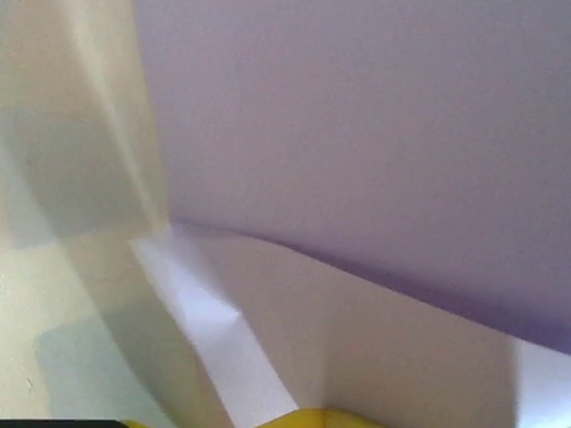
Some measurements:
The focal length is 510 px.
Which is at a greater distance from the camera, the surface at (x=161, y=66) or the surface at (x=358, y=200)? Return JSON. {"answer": "surface at (x=161, y=66)"}
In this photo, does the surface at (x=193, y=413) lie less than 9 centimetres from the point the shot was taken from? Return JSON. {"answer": false}
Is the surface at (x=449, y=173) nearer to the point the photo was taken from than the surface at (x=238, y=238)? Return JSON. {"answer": true}
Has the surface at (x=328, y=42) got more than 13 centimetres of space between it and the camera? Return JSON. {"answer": false}
